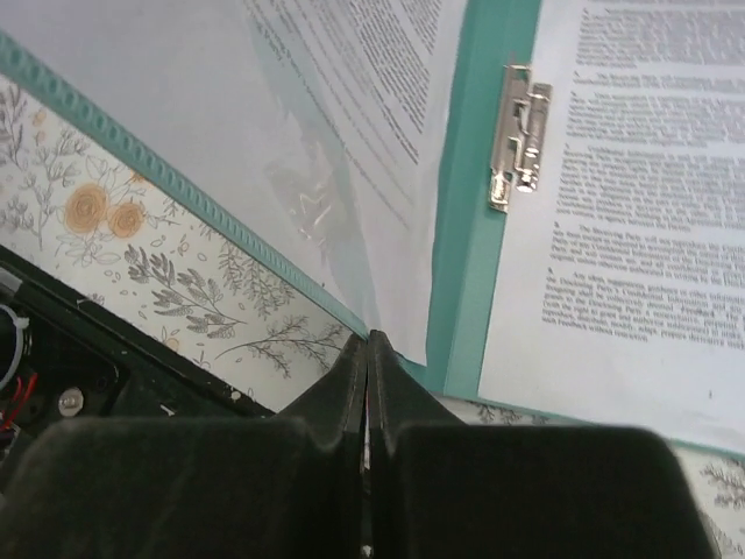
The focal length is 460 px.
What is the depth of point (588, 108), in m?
0.260
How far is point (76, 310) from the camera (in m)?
0.322
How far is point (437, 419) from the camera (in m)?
0.079
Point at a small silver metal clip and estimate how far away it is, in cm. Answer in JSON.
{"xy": [524, 107], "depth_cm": 26.4}
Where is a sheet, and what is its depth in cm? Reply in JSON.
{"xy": [617, 326], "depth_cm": 23.1}
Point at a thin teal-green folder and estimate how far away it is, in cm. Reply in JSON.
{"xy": [497, 32], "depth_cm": 28.2}
